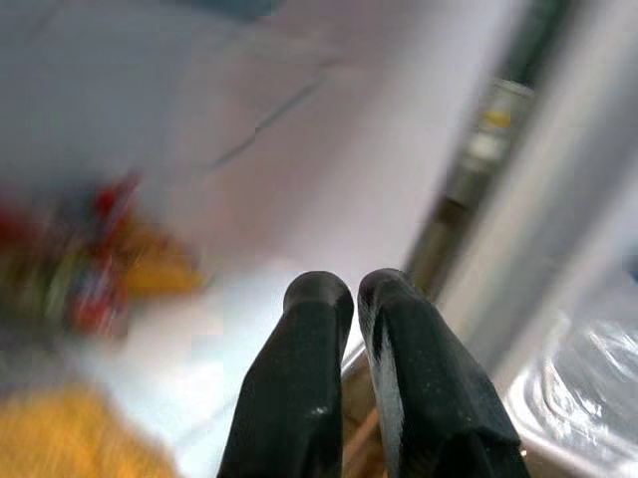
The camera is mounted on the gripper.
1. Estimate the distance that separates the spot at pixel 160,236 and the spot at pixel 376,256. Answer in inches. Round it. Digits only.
7
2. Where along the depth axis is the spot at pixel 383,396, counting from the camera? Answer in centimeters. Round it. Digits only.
7
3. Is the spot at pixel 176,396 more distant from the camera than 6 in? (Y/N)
Y.
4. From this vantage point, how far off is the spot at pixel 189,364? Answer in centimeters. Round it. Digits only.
26
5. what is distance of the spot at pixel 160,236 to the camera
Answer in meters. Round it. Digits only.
0.30
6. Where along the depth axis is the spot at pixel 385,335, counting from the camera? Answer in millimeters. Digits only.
76
